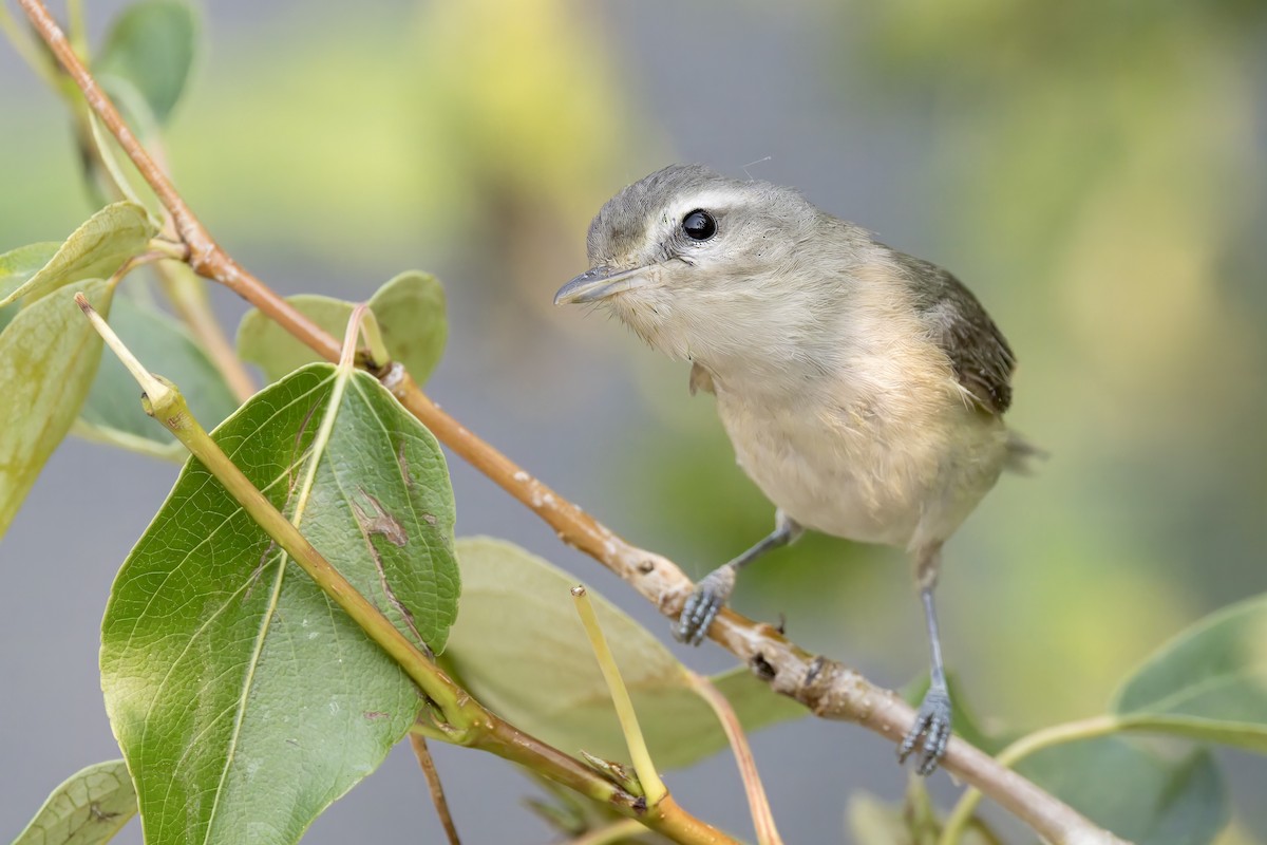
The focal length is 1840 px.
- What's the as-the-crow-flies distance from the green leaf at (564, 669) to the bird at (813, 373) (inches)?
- 1.9 in.
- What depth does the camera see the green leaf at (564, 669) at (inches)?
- 8.4 in.
